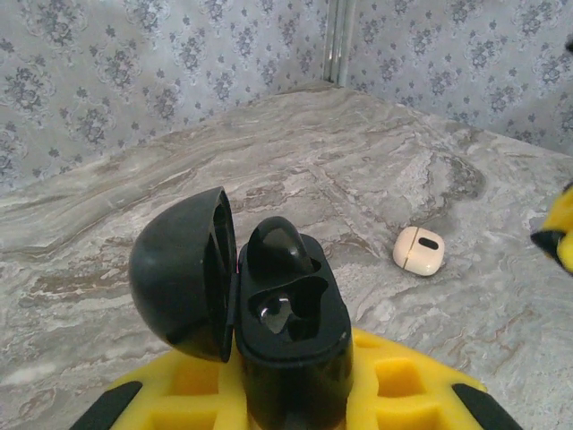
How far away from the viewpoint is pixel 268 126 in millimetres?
577

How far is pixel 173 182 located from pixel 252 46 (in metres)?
0.336

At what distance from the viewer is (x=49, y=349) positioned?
26.3cm

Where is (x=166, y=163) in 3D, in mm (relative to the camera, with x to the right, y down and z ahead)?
(-168, -71, 476)

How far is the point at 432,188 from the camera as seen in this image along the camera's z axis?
0.451 m

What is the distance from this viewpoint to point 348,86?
836 millimetres

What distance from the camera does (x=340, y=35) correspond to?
0.772 meters

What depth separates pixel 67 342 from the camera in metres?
0.268

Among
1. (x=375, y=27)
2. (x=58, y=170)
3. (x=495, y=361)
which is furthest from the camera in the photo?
(x=375, y=27)

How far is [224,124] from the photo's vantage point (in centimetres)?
58.0

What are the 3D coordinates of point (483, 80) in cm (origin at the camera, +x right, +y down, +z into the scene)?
(35.3, -24.9, 63.9)

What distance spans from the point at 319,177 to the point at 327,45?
46.7 cm

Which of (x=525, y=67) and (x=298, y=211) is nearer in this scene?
(x=298, y=211)

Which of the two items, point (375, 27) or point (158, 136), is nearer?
point (158, 136)

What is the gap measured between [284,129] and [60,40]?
314 mm

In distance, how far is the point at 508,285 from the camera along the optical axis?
0.328 m

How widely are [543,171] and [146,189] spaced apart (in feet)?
1.774

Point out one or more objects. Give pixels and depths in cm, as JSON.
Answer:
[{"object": "seated earbud", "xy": [276, 250], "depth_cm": 7.6}, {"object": "empty socket", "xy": [280, 313], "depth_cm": 7.1}, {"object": "charging case", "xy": [291, 345], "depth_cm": 5.7}, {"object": "small cream pod", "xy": [419, 250], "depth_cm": 32.7}, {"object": "lid", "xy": [179, 273], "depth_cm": 5.5}]
